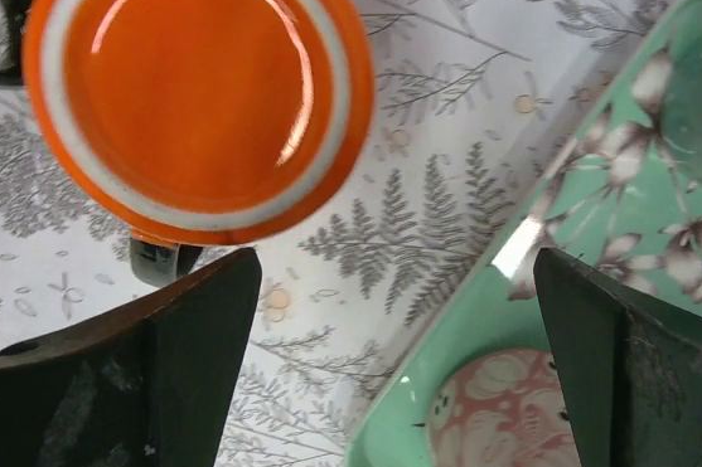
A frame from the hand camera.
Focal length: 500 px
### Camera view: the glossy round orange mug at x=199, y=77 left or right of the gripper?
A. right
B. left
B

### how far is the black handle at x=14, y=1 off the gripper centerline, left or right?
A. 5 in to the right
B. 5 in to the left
B

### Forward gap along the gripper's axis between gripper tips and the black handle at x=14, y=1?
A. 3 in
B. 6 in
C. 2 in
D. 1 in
A

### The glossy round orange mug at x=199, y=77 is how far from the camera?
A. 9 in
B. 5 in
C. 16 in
B

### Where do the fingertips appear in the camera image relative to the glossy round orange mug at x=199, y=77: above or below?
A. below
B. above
A

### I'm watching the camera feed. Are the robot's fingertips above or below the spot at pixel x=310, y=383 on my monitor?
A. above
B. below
A

